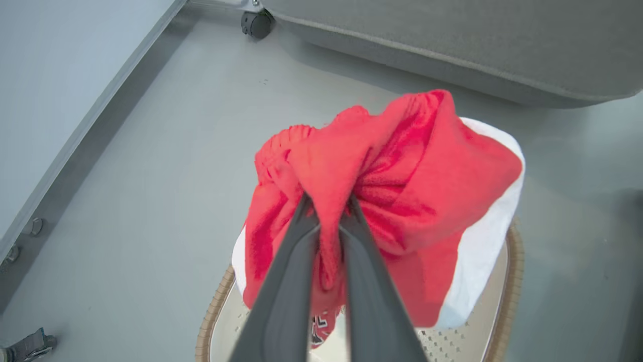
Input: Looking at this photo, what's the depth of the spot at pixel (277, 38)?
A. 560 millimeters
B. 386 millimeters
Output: A
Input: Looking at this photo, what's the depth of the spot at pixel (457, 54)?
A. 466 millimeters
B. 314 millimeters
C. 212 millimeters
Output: B
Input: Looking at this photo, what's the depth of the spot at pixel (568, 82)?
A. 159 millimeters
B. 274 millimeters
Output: B
